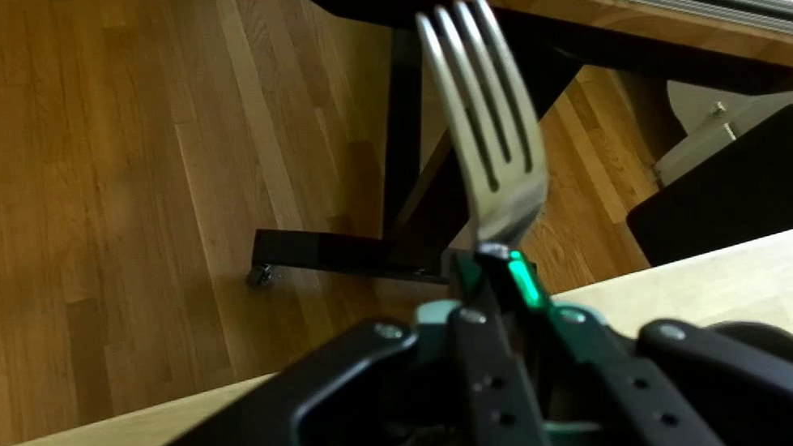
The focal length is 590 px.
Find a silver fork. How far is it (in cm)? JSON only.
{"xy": [488, 108], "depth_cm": 14.2}
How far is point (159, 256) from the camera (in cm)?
127.6
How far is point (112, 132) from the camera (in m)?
1.369
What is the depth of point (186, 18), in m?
1.535
